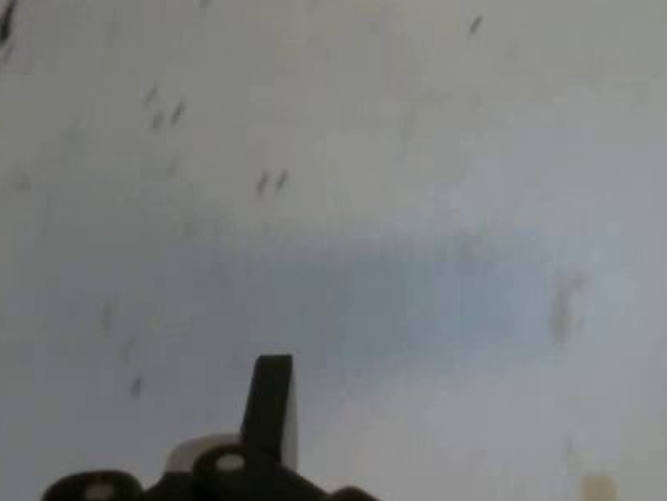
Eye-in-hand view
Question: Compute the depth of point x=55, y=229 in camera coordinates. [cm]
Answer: Approx. 30.6 centimeters.

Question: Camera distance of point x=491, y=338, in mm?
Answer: Approx. 290 millimeters.

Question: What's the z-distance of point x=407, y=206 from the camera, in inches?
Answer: Approx. 11.8 inches.

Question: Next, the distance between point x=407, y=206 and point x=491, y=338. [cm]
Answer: Approx. 4.6 centimeters.

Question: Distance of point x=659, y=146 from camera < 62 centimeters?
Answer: Yep.

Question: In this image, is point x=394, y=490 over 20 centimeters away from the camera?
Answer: Yep.

